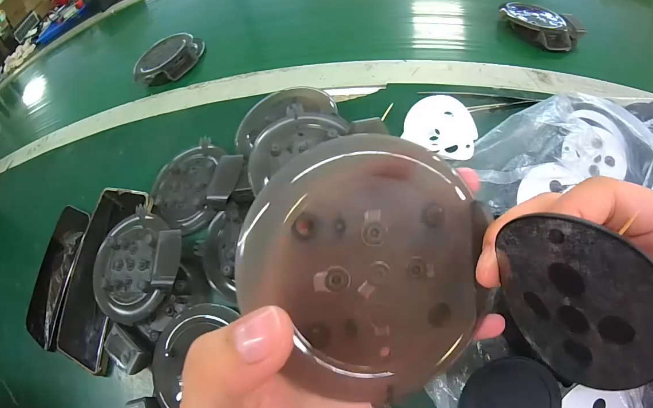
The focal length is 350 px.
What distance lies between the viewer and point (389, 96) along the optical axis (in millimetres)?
312

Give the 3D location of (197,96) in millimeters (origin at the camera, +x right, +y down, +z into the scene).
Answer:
(-147, -122, 366)

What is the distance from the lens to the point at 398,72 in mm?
326

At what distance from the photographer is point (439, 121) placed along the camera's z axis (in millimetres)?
279

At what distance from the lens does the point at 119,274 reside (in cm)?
25.4

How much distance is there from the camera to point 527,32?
0.35 metres

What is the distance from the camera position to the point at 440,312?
0.12 metres

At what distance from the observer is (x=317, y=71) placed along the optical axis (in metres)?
0.34

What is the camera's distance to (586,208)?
8.4cm

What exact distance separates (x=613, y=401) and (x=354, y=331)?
181 millimetres

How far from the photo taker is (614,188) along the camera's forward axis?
0.08m

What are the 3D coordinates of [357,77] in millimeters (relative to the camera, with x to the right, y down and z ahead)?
(25, -124, 330)

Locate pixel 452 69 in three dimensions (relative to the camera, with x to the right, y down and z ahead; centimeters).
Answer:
(11.9, -13.9, 32.1)
